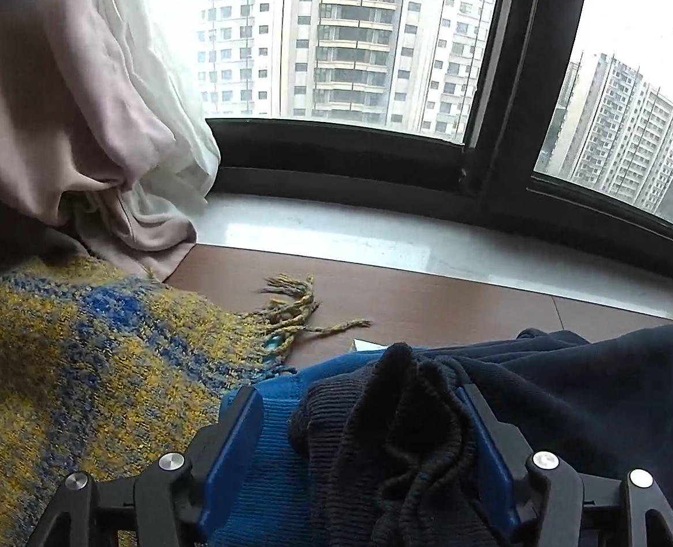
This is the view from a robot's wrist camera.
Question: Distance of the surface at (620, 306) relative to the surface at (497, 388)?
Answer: 0.45 m.

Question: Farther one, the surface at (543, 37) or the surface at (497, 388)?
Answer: The surface at (543, 37).

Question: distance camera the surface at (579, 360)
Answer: 0.12 m.

